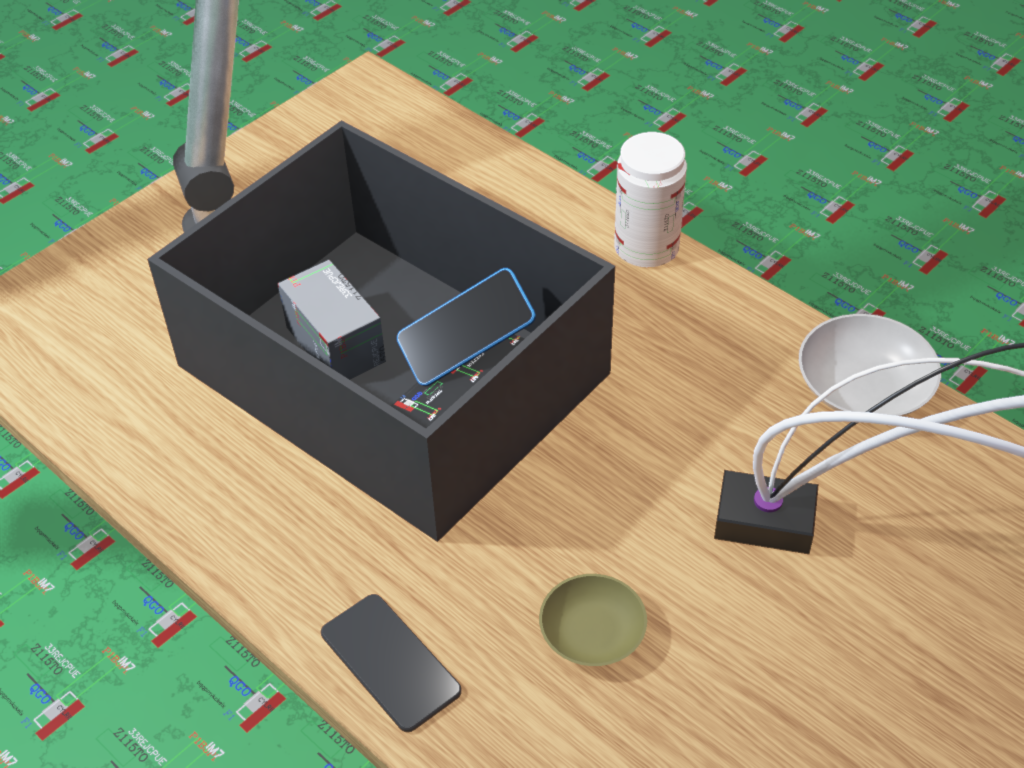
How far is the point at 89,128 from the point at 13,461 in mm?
913

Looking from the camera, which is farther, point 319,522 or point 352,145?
point 352,145

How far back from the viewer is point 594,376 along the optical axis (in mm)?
1615

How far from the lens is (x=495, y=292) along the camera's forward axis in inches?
62.02

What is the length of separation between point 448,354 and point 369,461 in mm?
163

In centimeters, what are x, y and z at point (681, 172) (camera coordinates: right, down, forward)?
(19.6, -24.5, 167.0)

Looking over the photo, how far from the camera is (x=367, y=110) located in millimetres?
1978

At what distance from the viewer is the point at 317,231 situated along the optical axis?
5.726ft

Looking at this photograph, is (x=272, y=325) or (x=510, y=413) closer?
(x=510, y=413)

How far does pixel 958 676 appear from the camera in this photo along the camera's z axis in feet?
4.527

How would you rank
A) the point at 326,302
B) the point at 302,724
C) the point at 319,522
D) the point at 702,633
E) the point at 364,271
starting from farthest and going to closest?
the point at 302,724
the point at 364,271
the point at 326,302
the point at 319,522
the point at 702,633

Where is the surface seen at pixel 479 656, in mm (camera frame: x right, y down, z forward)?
(-32, 266, 1405)

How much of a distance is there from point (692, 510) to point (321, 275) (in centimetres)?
50.1

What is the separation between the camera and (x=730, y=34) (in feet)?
10.733

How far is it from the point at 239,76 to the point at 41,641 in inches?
57.19

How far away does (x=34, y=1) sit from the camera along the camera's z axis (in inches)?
134.55

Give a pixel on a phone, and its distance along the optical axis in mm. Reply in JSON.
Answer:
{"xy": [391, 662], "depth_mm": 1394}

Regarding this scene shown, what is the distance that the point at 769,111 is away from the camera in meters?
3.083
